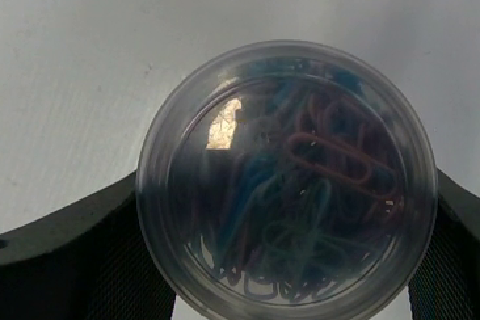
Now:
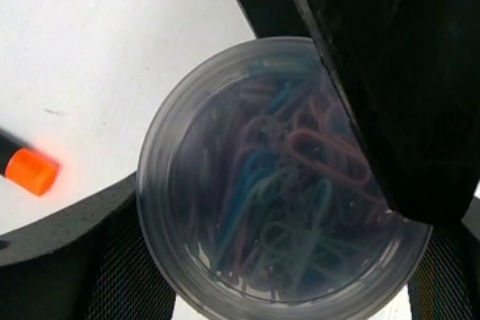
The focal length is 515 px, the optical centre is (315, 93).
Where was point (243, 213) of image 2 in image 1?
moved
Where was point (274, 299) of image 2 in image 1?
moved
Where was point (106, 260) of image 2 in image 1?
on the gripper
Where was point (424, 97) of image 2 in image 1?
moved
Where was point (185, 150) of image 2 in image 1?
moved
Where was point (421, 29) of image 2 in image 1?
moved
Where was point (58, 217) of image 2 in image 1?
on the gripper
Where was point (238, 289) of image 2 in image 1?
moved
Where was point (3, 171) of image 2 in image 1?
out of view
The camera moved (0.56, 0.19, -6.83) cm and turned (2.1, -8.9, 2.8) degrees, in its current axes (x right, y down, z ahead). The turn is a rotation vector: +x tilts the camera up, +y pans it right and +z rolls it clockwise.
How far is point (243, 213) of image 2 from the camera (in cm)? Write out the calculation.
In image 1: it moved, so can't triangulate
Depth ≈ 9.8 cm
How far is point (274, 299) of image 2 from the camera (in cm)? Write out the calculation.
In image 1: it moved, so can't triangulate
Depth ≈ 9.8 cm
